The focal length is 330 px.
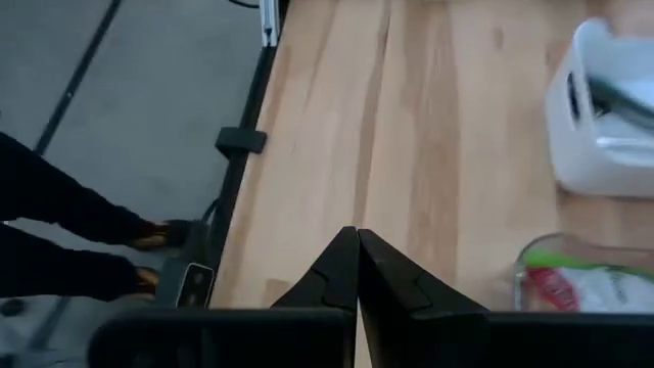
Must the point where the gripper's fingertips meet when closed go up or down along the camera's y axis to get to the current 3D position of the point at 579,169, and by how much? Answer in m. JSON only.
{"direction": "up", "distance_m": 0.033}

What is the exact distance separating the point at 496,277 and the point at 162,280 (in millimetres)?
294

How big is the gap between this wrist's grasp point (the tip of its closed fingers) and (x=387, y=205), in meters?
0.232

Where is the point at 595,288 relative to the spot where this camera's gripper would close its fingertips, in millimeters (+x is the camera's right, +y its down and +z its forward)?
(131, 36, 66)

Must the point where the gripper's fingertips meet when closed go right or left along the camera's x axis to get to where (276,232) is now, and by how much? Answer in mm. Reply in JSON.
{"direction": "left", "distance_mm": 64}

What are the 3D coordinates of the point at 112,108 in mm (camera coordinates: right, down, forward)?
(-1025, -368, 1570)

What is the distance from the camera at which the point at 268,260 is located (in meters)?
0.336

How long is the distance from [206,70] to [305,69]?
1323 millimetres

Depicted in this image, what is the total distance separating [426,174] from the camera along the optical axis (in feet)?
1.117

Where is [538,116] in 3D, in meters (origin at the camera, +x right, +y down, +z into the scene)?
(0.218, -0.073, 0.343)

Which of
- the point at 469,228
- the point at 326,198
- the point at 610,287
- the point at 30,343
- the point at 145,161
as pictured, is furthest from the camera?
the point at 145,161

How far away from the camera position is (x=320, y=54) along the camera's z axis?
42.3cm

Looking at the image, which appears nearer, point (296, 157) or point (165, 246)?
point (296, 157)

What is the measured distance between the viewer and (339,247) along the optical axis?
8.6 cm

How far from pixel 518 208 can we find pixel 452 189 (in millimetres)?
62

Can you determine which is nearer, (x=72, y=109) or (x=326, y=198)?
(x=326, y=198)

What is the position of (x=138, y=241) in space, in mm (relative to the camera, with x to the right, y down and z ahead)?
(-684, 201, 1192)

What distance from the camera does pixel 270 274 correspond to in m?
0.330

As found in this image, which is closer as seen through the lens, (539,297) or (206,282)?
(539,297)

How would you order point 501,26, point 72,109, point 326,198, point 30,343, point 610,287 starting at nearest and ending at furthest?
1. point 610,287
2. point 326,198
3. point 501,26
4. point 30,343
5. point 72,109

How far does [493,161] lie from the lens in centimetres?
33.4

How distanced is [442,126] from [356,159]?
0.100m

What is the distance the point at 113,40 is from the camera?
5.775ft

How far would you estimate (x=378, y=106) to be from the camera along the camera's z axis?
1.247ft

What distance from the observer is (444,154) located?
1.132 feet

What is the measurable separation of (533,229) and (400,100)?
7.46 inches

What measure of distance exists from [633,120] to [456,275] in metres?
0.226
